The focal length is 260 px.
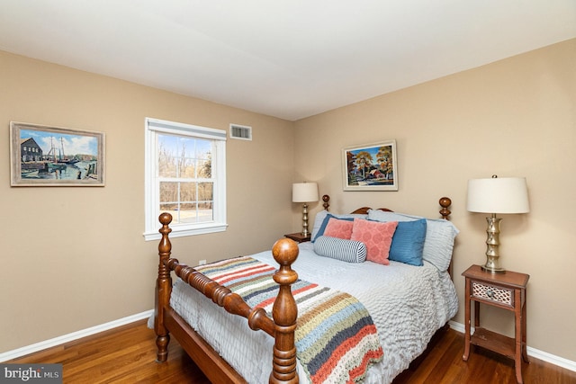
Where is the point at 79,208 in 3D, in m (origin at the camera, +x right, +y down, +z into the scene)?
(-1.93, 0.15, 2.41)

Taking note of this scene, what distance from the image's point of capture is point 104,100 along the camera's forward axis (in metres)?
2.53

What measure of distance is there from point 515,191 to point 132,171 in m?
3.39

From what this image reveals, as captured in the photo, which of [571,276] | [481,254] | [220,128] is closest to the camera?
[571,276]

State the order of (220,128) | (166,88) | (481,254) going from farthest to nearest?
(220,128) > (166,88) > (481,254)

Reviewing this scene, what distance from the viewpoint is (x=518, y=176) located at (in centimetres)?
218

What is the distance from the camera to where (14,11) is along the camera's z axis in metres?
1.64

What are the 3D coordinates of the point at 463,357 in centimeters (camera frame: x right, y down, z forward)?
(139, 132, 207)

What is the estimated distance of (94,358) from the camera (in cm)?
211

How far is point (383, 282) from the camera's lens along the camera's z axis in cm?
184

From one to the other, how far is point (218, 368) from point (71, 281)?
184 cm

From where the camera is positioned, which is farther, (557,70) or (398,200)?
(398,200)

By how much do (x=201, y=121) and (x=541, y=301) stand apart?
373 cm

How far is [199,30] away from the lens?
1.83m

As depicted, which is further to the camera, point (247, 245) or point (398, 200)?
point (247, 245)

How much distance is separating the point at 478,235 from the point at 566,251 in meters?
0.56

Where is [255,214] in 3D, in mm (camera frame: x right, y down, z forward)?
(-470, 322, 3719)

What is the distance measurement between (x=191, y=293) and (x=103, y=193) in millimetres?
1469

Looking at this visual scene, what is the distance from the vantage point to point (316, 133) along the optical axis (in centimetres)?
386

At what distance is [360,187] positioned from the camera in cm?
329

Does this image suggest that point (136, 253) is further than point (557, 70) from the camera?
Yes

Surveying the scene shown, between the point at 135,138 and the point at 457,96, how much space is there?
10.7ft

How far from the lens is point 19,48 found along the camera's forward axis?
205 centimetres
